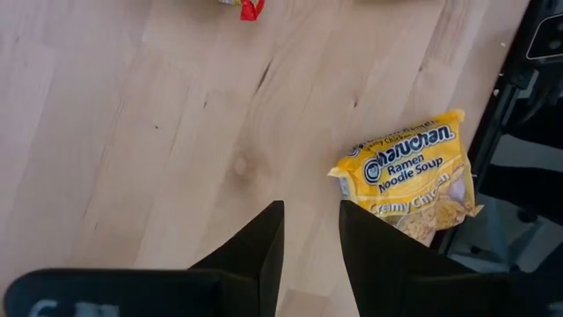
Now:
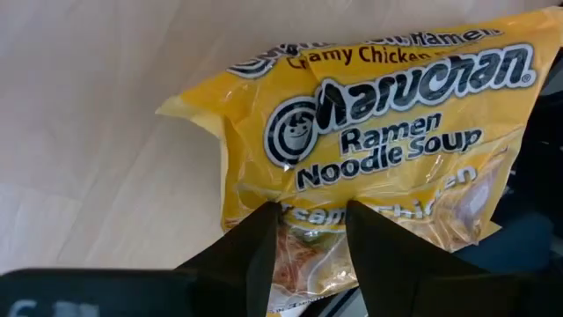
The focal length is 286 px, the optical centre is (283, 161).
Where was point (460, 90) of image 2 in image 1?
[426, 144]
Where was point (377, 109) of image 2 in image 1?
[397, 157]
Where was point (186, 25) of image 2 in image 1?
[330, 147]
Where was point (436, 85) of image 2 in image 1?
[416, 145]
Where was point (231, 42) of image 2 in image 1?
[343, 149]
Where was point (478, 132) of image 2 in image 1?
[441, 158]
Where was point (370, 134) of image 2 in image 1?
[397, 166]
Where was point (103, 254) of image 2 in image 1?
[304, 241]
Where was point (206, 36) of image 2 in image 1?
[336, 149]
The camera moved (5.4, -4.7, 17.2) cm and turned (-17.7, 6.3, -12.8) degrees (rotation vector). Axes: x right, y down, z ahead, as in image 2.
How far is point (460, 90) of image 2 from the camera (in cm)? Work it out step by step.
Same point in image 1: (426, 144)
Lens distortion: small
With the camera's turn undone = (426, 144) rotated by (17.7, -6.3, 12.8) degrees = (405, 84)
Parallax in x = 405 - 460 = -55 px
Pixels from centre = 405 - 283 = 122 px
Depth = (focal length * move right - pixels from centre * move ahead) / parallax = (286 * 5.4 - 122 * 17.2) / (-55) = (1544.4 - 2098.4) / (-55) = -554 / (-55) = 10.1 cm
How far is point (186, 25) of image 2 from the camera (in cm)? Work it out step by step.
Same point in image 1: (330, 147)
Lens distortion: small
With the camera's turn undone = (330, 147) rotated by (17.7, -6.3, 12.8) degrees = (312, 64)
Parallax in x = 312 - 186 = 126 px
Pixels from centre = 312 - 283 = 29 px
Depth = (focal length * move right - pixels from centre * move ahead) / parallax = (286 * 5.4 - 29 * 17.2) / 126 = (1544.4 - 498.8) / 126 = 1045.6 / 126 = 8.3 cm
